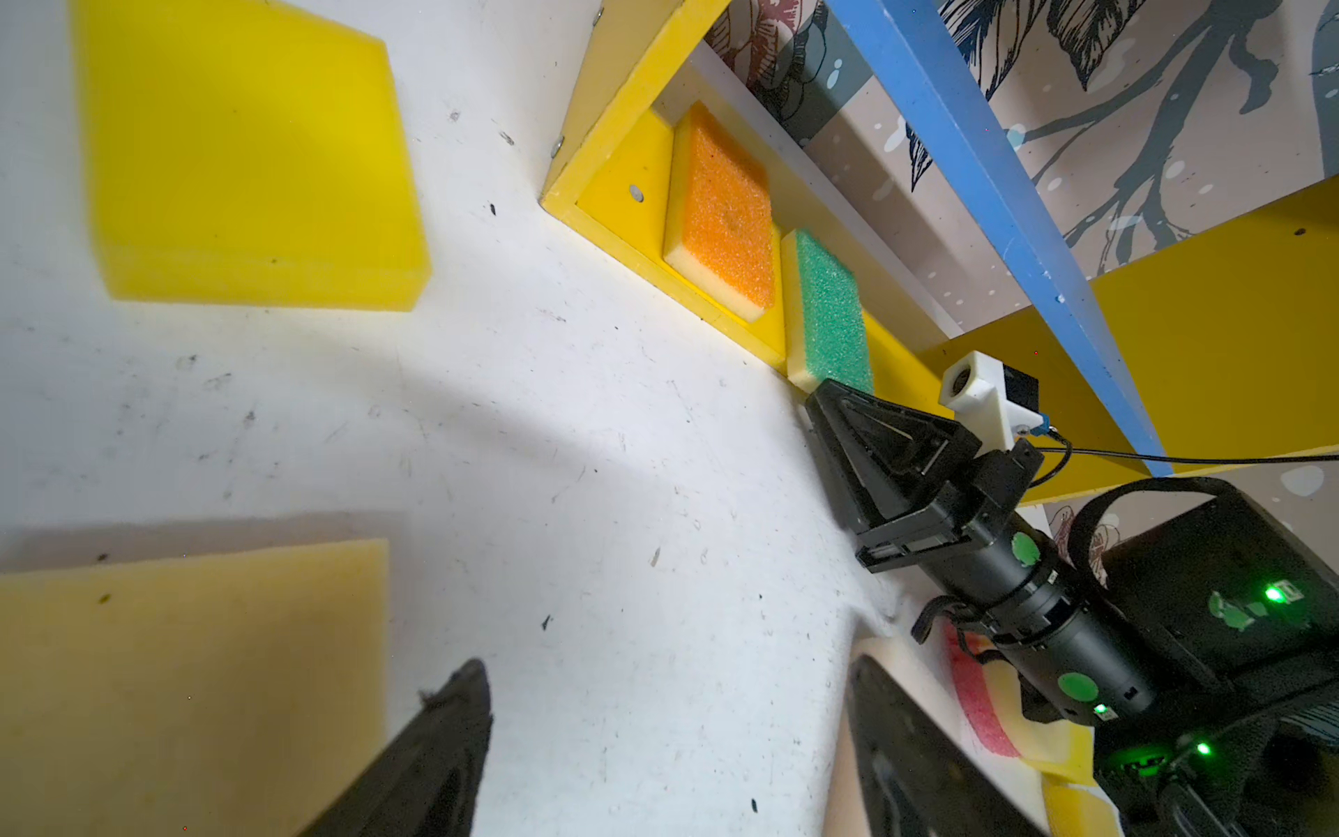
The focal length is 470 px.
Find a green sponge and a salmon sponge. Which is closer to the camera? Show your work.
Green sponge: pixel (820, 298), depth ≈ 31.9 cm
Salmon sponge: pixel (718, 222), depth ≈ 26.0 cm
Compare the depths: 26.0 < 31.9
Answer: salmon sponge
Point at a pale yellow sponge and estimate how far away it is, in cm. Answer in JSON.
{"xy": [253, 201], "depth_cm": 12.2}
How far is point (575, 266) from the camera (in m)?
0.225
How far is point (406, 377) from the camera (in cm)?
15.8
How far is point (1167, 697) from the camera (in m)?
0.219
